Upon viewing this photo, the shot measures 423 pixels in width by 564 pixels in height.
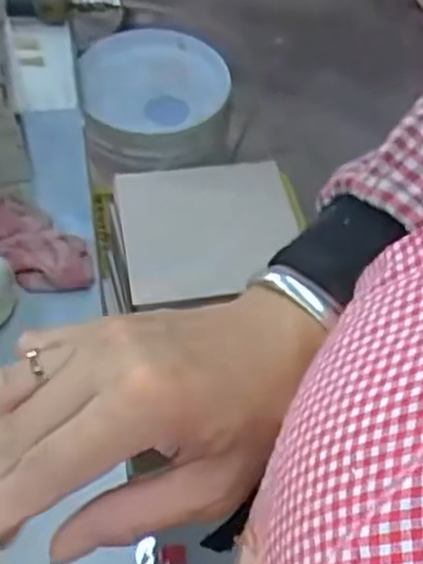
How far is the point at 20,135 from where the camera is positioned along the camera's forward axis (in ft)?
2.75

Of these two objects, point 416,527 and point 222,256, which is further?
point 222,256

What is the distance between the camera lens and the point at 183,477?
0.911 ft

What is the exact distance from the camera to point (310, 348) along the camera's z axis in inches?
11.37

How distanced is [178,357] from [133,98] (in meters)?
1.27

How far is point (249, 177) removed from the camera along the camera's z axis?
0.86m

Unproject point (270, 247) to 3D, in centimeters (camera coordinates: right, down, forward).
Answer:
(6.4, -3.7, 81.4)

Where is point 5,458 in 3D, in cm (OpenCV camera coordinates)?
(-7.1, 6.1, 26.8)

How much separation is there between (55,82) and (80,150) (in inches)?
5.42

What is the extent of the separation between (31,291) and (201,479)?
0.54 m

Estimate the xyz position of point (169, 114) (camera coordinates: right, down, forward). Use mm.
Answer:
(-78, -317, 1452)

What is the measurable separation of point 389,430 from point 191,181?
0.69 m

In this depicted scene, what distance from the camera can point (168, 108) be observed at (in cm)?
147.2

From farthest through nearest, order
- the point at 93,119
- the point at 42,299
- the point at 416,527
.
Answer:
1. the point at 93,119
2. the point at 42,299
3. the point at 416,527

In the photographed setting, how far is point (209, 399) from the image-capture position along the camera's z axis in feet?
0.86

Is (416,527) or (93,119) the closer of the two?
(416,527)

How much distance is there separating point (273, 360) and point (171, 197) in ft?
1.87

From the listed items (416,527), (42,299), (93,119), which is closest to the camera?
(416,527)

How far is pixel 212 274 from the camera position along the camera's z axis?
0.80 metres

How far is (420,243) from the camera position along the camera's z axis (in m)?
0.22

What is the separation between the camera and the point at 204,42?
5.390 ft

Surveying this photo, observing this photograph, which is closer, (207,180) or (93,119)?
(207,180)

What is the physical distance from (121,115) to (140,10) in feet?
4.29
